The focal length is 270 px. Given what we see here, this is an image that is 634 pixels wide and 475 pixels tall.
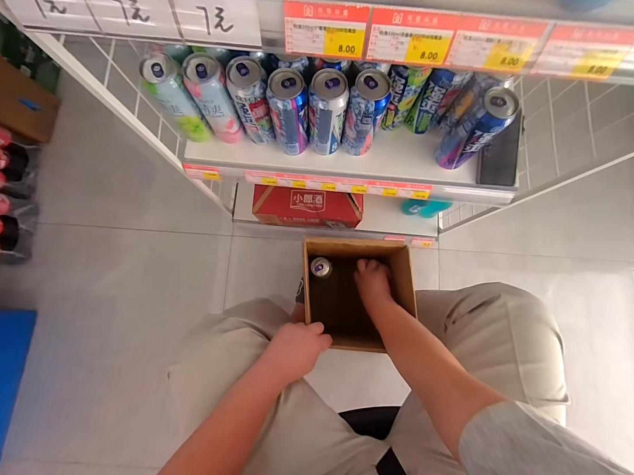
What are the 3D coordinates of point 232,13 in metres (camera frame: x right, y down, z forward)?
(-0.071, -0.188, 0.226)

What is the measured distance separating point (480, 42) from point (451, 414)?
0.40 metres

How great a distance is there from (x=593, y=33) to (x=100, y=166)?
146.8 cm

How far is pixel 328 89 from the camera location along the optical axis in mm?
408

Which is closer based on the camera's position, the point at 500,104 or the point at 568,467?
the point at 568,467

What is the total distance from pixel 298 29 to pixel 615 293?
1896 millimetres

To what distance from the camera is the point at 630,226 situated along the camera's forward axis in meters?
1.18

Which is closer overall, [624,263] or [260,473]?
[260,473]

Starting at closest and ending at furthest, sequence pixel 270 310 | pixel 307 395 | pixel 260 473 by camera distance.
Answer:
pixel 260 473 < pixel 307 395 < pixel 270 310

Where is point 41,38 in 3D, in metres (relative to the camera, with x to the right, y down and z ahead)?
(-0.283, -0.205, 0.276)

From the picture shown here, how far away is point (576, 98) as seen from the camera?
46.3cm

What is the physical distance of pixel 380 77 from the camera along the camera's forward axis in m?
0.41

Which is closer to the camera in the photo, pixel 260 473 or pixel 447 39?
pixel 447 39

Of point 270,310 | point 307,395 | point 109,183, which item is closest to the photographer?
point 307,395

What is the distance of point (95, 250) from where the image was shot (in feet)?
3.73

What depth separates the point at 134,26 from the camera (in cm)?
23.8

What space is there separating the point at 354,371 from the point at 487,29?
98.9 centimetres

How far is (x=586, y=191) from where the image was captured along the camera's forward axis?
1.27m

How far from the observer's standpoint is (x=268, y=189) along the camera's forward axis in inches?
31.46

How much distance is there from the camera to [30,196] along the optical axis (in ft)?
3.37

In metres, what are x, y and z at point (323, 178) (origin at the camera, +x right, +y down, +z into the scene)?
(0.013, -0.124, 0.569)

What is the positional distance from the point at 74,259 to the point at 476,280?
1.68 metres

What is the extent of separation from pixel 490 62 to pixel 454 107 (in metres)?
0.29
